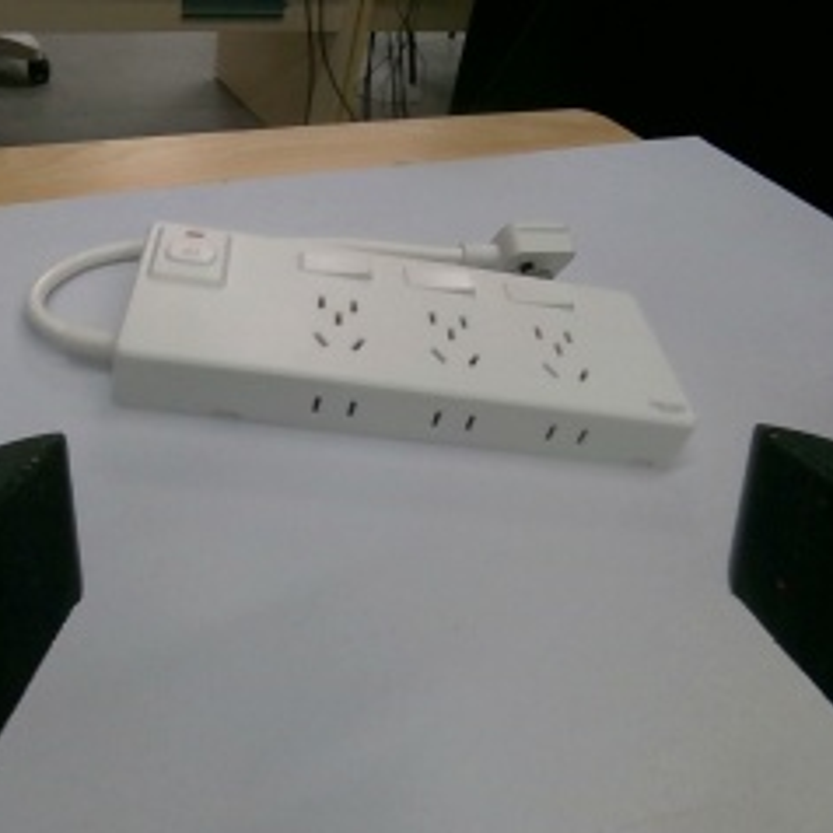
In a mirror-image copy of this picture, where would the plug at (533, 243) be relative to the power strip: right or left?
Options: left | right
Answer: left
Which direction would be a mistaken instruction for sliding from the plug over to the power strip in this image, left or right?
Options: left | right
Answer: right
